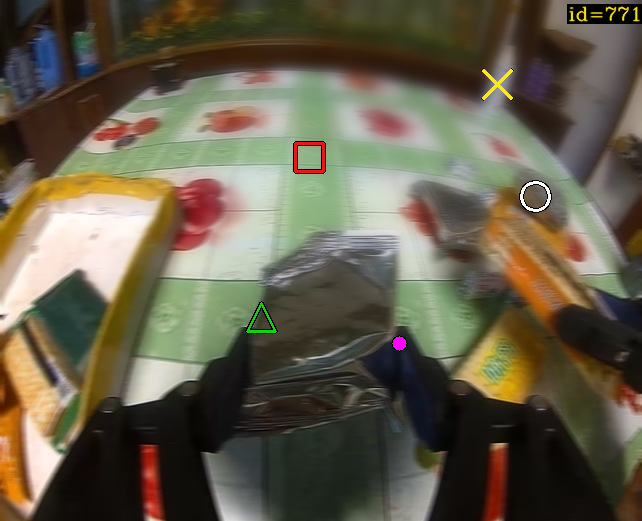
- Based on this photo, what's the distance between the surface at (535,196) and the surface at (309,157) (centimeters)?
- Estimated: 22.8 centimeters.
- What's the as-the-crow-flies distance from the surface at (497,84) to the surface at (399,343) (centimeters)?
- approx 61.1 centimeters
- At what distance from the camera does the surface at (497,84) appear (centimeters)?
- The depth is 42.5 centimeters.
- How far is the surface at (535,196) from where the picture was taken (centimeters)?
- Looks like 20.5 centimeters.
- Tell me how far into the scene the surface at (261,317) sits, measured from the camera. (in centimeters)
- Its depth is about 11.1 centimeters.
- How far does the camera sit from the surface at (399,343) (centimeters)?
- Approximately 10.5 centimeters.
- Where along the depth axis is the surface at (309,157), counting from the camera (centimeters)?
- Approximately 28.1 centimeters.
